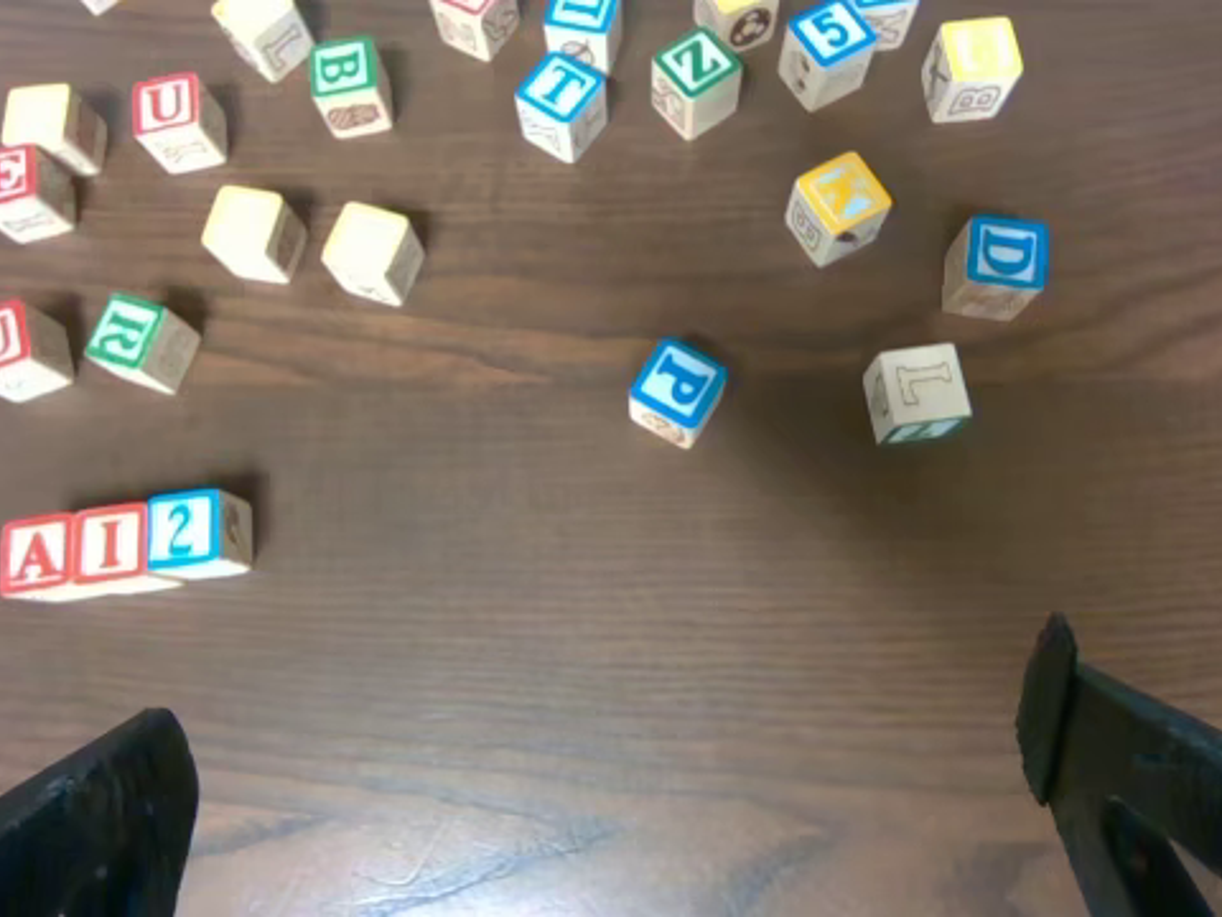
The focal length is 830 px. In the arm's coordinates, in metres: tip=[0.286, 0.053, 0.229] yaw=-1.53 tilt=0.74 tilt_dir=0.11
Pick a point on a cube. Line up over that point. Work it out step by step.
Cube: pixel (915, 378)
Where the gripper would land: (626, 732)
Offset right in the image ≈ 0.113 m
Offset up in the image ≈ 0.131 m
Image right, in the arm's axes = (cos(yaw), sin(yaw)) = (cos(-1.53), sin(-1.53)) = (0.041, -0.999)
Image up, in the arm's axes = (-sin(yaw), cos(yaw)) = (0.999, 0.041)
Move = offset right * image right + offset up * image up = 0.113 * (0.041, -0.999) + 0.131 * (0.999, 0.041) = (0.136, -0.108) m
New position = tip + move = (0.286, 0.053) + (0.136, -0.108) = (0.422, -0.055) m
Length of the move = sqrt(0.136^2 + (-0.108)^2) = 0.174 m
Lined up already (within 0.02 m)? 0.174 >= 0.02, so no
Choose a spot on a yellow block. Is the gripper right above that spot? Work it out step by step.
Yellow block: pixel (841, 189)
Where the gripper would land: (626, 732)
Offset right in the image ≈ 0.092 m
Offset up in the image ≈ 0.214 m
Image right, in the arm's axes = (cos(yaw), sin(yaw)) = (cos(-1.53), sin(-1.53)) = (0.041, -0.999)
Image up, in the arm's axes = (-sin(yaw), cos(yaw)) = (0.999, 0.041)
Move = offset right * image right + offset up * image up = 0.092 * (0.041, -0.999) + 0.214 * (0.999, 0.041) = (0.218, -0.083) m
New position = tip + move = (0.286, 0.053) + (0.218, -0.083) = (0.504, -0.030) m
Length of the move = sqrt(0.218^2 + (-0.083)^2) = 0.233 m
Lined up (within 0.02 m)? 0.233 >= 0.02, so no
